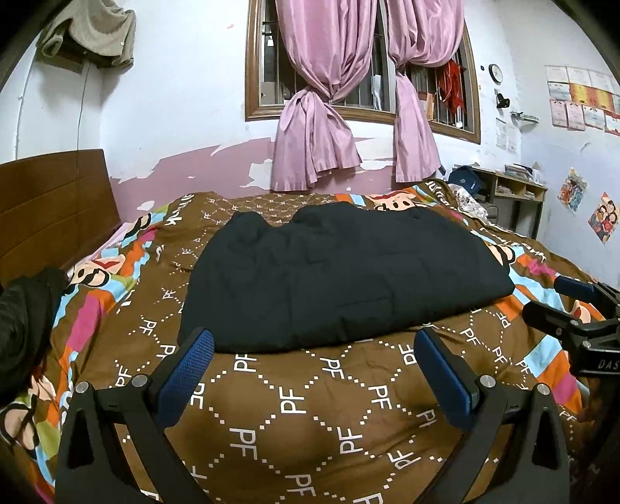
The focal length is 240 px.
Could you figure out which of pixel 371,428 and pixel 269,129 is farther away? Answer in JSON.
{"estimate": "pixel 269,129"}
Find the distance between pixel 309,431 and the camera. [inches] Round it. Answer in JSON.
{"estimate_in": 8}
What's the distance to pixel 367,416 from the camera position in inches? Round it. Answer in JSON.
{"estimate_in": 8}
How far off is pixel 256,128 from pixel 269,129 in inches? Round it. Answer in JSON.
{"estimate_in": 3}
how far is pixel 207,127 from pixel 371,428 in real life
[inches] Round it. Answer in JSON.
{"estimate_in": 54}
